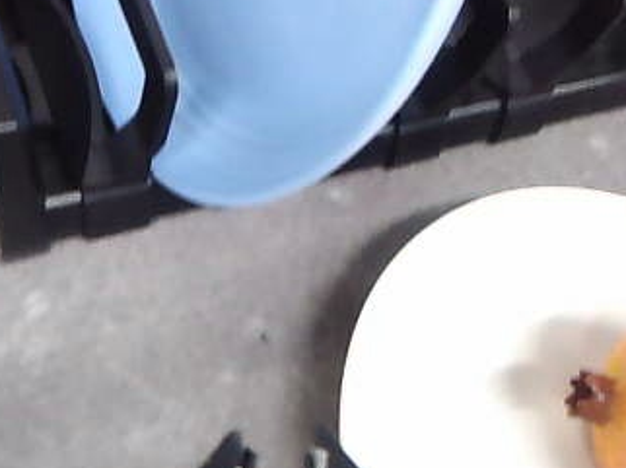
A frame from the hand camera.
pixel of the plate - (x=486, y=367)
